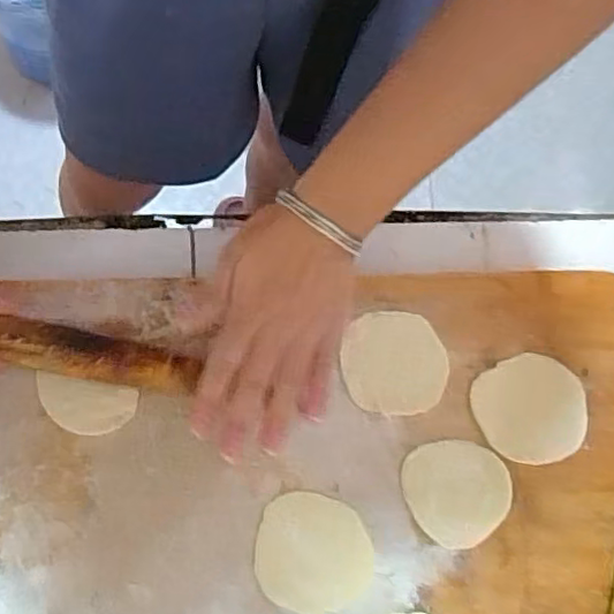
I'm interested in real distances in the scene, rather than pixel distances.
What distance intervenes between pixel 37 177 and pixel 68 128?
2.156 ft

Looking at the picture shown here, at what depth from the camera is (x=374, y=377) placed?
1.494 feet

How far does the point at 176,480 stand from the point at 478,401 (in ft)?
0.670

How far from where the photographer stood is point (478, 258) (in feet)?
1.724

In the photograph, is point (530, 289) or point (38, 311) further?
point (530, 289)

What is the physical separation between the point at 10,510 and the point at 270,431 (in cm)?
17.5

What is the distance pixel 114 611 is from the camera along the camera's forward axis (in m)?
0.388

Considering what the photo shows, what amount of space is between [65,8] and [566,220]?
16.53 inches

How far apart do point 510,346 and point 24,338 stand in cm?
31.7

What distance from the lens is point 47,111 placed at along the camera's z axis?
1.211 meters

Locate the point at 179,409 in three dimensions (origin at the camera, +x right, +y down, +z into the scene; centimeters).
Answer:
(-8.5, 6.8, 42.8)

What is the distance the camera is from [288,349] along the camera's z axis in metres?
0.393

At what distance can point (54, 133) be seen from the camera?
1.251 metres

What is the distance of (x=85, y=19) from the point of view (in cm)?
50.6

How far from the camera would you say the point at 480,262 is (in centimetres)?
52.4

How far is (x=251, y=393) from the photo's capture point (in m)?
0.387

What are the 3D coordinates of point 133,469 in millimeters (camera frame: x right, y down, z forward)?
(-112, 105, 414)

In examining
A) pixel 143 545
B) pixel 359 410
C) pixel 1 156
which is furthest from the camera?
pixel 1 156

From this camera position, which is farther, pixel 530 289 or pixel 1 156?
pixel 1 156

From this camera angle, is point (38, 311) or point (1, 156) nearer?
point (38, 311)

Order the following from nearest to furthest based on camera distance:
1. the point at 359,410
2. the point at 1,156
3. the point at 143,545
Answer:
1. the point at 143,545
2. the point at 359,410
3. the point at 1,156

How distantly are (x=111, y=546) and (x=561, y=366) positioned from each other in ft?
1.037

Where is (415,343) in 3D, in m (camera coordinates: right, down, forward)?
(0.068, 0.025, 0.465)
